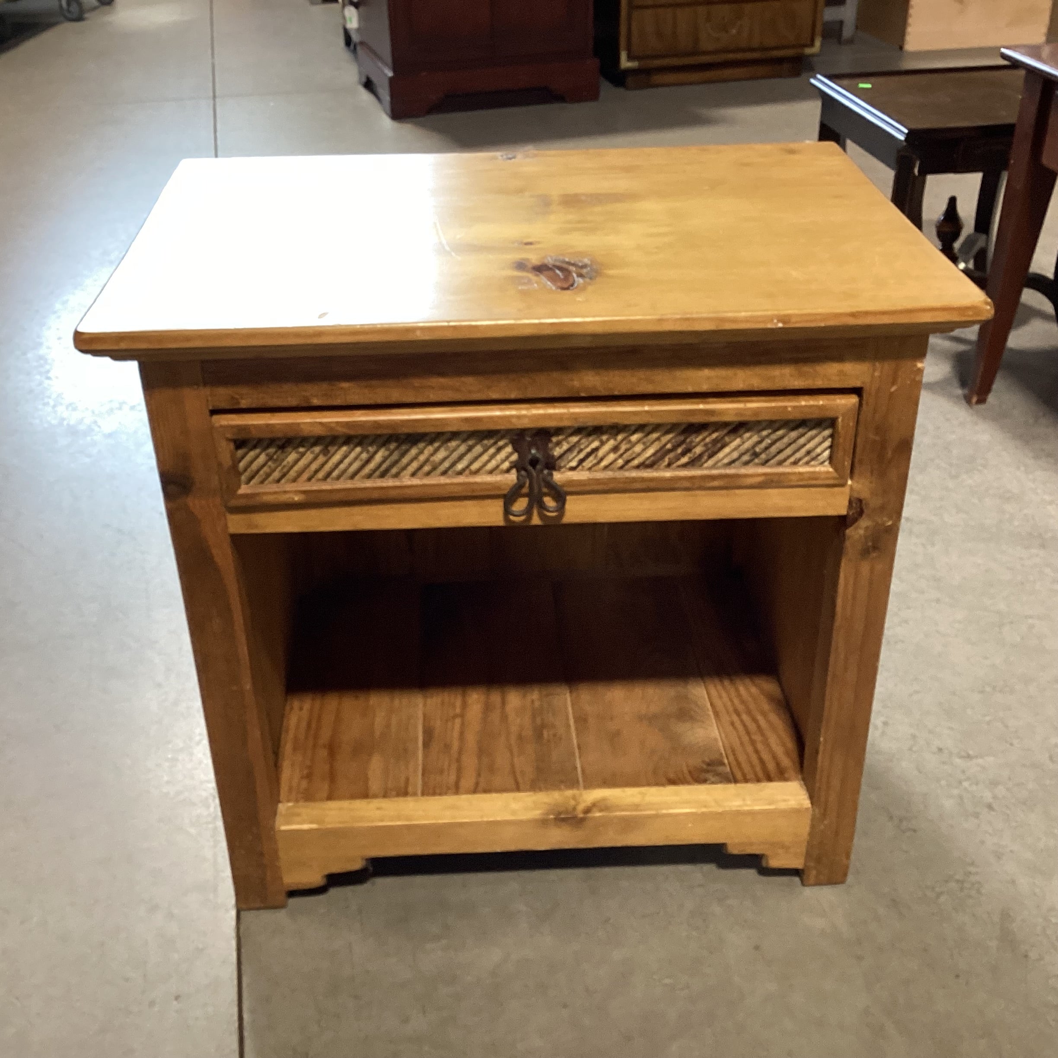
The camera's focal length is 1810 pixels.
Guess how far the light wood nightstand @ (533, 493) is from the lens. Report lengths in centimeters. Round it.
149 centimeters

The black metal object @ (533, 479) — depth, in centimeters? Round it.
148 centimeters

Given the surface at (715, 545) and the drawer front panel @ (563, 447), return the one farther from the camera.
the surface at (715, 545)

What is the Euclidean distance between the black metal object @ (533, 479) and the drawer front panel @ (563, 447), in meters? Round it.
0.04 meters

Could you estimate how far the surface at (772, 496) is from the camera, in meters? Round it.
1.51 meters

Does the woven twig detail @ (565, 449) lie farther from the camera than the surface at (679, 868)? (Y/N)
N

